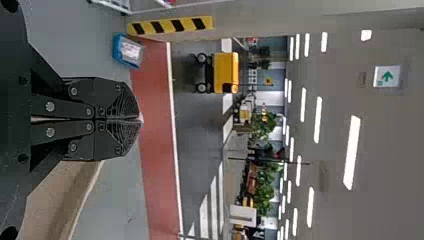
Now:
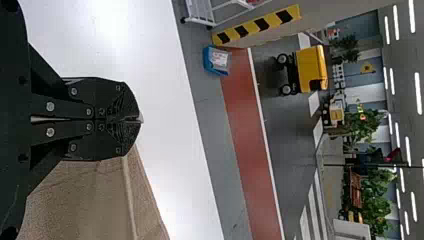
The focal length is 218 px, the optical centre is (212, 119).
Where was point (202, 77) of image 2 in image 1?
[110, 66]
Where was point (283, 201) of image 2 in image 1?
[185, 192]
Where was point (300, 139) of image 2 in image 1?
[210, 133]
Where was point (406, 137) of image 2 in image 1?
[292, 138]
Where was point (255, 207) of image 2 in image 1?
[155, 199]
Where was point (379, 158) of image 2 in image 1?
[270, 154]
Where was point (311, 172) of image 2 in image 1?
[216, 164]
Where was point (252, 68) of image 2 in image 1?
[169, 63]
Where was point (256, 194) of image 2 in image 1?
[158, 187]
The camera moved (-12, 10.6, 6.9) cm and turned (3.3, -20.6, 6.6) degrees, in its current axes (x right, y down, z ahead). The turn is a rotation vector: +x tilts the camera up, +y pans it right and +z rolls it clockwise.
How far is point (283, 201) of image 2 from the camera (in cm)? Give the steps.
In image 1: (185, 192)
Lens distortion: small
Corrected for the turn = (185, 192) rotated by (-3.3, 20.6, -6.6) degrees = (275, 207)
Parallax in x = 275 − 283 = -8 px, too small to triangulate
Depth by eye ≈ 340.9 cm
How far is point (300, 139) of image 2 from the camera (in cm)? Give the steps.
In image 1: (210, 133)
Lens distortion: small
Corrected for the turn = (210, 133) rotated by (-3.3, 20.6, -6.6) degrees = (294, 143)
Parallax in x = 294 − 300 = -6 px, too small to triangulate
Depth by eye ≈ 482.9 cm
